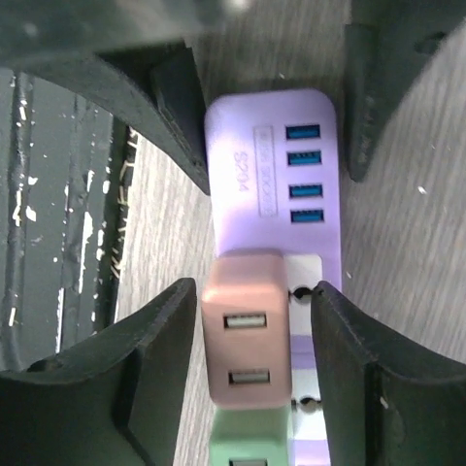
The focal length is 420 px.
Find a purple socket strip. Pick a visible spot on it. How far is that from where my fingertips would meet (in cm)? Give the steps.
Where the fingertips would meet: pixel (250, 289), depth ≈ 14.9 cm
Purple socket strip: pixel (268, 128), depth ≈ 15.0 cm
Forward = object depth − fingertip depth = 15.0 − 14.9 = 0.1 cm
Right of the fingertips ≈ 0.6 cm
Down from the fingertips ≈ -5.7 cm
Total distance = √(forward² + right² + down²) = √(0.1² + 0.6² + (-5.7)²) = 5.7 cm
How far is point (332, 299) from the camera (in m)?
0.119
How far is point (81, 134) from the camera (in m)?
0.190
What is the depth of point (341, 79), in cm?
17.5
